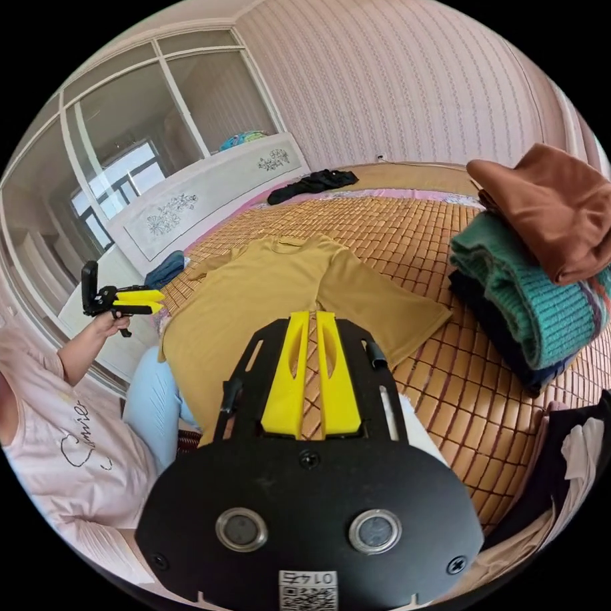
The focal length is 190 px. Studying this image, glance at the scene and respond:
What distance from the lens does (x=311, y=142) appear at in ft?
5.095

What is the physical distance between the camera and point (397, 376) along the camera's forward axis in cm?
23.0

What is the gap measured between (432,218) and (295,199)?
84.6 cm

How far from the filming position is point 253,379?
7.3 cm

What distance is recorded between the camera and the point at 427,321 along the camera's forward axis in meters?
0.267

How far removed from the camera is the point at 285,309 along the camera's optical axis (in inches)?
15.68

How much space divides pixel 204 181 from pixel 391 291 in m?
1.598

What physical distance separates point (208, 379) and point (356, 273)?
1.273ft

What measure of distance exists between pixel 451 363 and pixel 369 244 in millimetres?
363

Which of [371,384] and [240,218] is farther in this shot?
[240,218]

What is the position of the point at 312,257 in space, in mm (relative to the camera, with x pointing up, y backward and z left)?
(136, -520, -19)

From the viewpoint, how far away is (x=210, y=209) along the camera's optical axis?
4.200 ft

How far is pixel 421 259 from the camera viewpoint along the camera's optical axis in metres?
0.372

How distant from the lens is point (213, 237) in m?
1.118

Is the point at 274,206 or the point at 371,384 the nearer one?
the point at 371,384

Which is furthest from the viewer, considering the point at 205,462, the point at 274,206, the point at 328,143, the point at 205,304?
the point at 328,143

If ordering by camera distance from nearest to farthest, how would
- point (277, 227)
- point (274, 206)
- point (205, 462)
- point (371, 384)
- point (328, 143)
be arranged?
1. point (205, 462)
2. point (371, 384)
3. point (277, 227)
4. point (274, 206)
5. point (328, 143)

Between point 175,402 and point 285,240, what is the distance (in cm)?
72.3

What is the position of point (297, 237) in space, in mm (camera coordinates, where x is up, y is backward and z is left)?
(243, -651, 31)

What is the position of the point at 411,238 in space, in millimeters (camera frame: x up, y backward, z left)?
(181, -438, -283)

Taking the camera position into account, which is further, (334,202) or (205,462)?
(334,202)

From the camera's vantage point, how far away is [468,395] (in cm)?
17.1

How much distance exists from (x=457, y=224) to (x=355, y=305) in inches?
17.40
